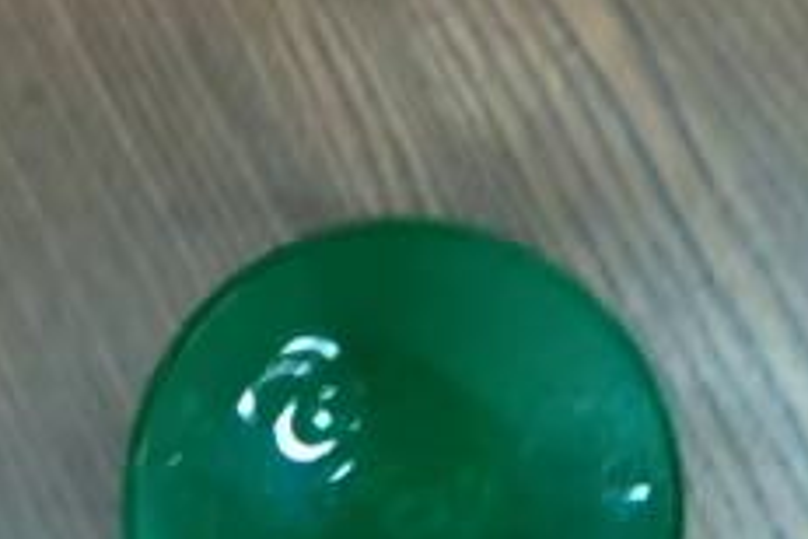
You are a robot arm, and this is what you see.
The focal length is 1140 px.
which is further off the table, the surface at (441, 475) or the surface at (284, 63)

surface at (441, 475)

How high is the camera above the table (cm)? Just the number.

21.9

